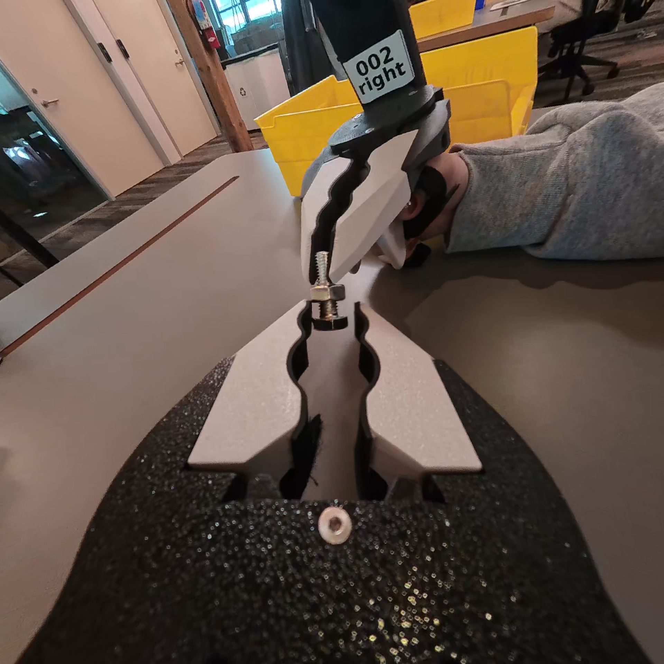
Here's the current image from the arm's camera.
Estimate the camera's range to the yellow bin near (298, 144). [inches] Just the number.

13.6

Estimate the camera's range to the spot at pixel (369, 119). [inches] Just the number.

7.4

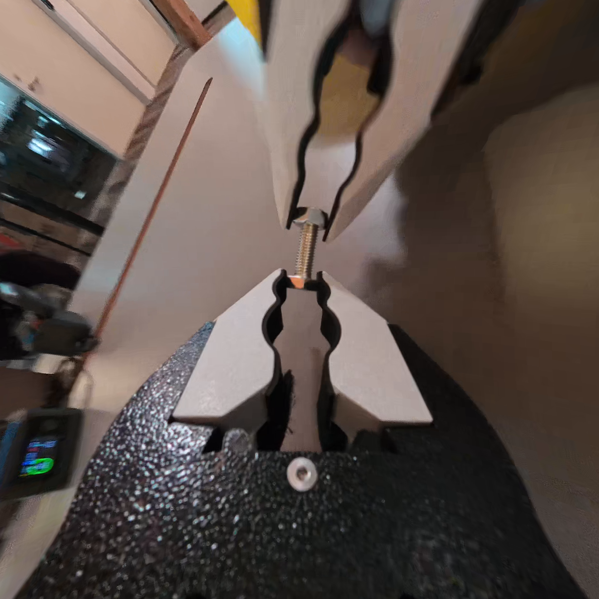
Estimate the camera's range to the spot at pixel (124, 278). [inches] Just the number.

13.8

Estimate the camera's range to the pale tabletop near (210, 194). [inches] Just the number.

11.9

